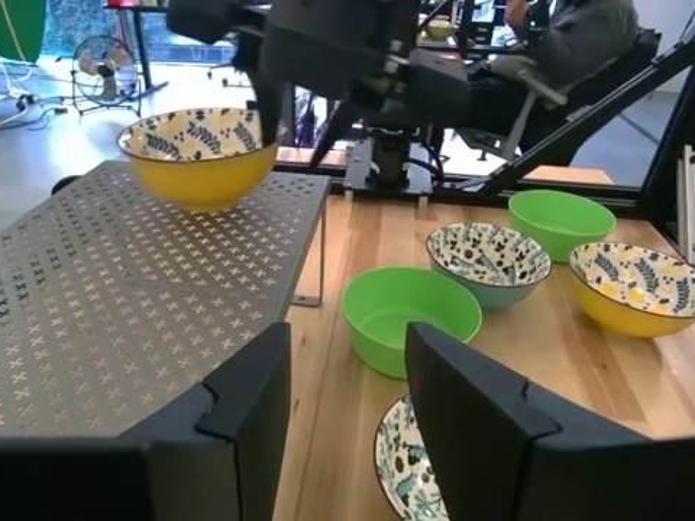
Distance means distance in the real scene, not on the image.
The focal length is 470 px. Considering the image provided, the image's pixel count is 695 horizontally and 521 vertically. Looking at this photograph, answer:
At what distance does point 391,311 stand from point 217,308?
24.4 cm

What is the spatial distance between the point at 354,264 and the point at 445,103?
0.288 m

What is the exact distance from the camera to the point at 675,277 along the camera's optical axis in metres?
0.480

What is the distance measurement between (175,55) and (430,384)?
5057mm

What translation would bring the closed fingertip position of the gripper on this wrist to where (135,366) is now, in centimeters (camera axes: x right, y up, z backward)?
(-10.2, -3.0, -10.4)

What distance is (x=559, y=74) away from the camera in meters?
2.037

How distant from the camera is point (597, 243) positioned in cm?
51.3

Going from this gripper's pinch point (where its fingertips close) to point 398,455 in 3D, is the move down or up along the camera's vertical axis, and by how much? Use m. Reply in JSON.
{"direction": "down", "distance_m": 0.106}

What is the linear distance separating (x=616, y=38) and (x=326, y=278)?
6.449ft

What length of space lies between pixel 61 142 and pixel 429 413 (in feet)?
13.076

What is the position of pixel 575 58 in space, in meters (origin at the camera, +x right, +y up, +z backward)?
(0.917, 0.817, -1.975)

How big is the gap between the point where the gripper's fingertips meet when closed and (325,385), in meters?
0.293

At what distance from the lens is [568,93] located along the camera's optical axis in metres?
2.115

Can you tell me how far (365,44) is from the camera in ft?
0.755

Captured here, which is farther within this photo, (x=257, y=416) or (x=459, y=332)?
(x=459, y=332)

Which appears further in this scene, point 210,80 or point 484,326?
point 210,80

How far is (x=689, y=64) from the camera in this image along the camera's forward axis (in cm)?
57.5

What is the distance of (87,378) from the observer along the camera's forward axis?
206 mm

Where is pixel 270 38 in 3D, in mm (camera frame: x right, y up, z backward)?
(-38, 109, -228)

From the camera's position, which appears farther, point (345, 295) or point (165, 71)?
point (165, 71)

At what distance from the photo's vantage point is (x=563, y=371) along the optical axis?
42.1cm

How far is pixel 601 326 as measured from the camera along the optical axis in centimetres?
47.8

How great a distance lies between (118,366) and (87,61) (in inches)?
193.64

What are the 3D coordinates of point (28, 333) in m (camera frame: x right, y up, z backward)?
(-0.166, -0.038, -0.229)

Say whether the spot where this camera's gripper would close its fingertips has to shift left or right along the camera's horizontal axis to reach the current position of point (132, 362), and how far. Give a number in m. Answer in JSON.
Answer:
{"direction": "left", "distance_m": 0.104}

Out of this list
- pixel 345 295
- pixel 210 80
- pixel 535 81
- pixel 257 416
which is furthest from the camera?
pixel 210 80

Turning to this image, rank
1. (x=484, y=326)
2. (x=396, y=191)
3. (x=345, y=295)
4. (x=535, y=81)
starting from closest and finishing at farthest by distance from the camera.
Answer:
(x=345, y=295), (x=484, y=326), (x=396, y=191), (x=535, y=81)
